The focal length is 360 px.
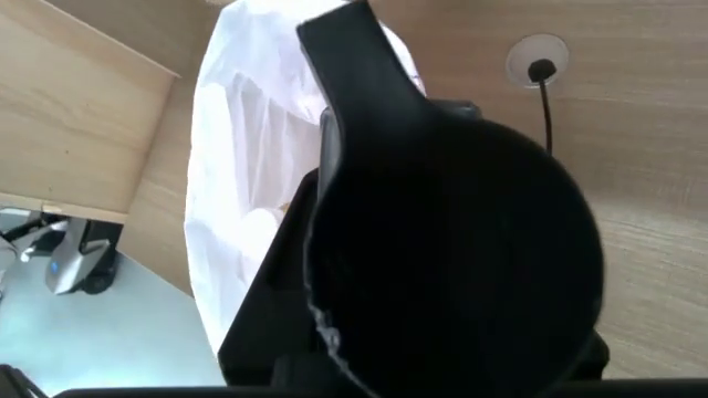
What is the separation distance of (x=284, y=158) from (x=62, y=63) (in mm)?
403

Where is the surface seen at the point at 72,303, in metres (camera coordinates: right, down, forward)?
(-1.223, 0.465, 1.575)

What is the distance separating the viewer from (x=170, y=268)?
0.540 metres

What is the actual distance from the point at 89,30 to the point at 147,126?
164 millimetres

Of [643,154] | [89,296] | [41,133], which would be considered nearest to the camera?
[643,154]

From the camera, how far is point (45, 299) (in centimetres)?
166.3

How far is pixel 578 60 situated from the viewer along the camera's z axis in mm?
346

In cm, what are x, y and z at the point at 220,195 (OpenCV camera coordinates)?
(-11.2, -0.2, 31.0)

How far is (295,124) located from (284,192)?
0.245 feet

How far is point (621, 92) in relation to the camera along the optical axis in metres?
0.322

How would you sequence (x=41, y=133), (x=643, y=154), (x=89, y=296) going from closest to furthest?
(x=643, y=154)
(x=41, y=133)
(x=89, y=296)

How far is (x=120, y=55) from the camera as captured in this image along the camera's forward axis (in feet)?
1.863

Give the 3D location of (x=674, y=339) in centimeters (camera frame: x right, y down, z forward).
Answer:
(24.1, 10.7, 26.8)

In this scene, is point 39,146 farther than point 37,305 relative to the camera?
No

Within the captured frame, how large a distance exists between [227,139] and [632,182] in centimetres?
33.9

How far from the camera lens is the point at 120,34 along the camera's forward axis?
0.539 meters

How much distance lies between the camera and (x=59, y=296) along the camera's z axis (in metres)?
1.623

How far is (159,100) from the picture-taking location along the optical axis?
2.089 feet

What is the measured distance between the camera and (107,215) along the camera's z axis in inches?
25.15

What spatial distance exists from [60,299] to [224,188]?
1838 mm

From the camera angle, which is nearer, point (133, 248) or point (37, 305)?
point (133, 248)

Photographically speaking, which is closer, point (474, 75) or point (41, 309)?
point (474, 75)

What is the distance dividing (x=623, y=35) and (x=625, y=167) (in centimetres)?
12.7
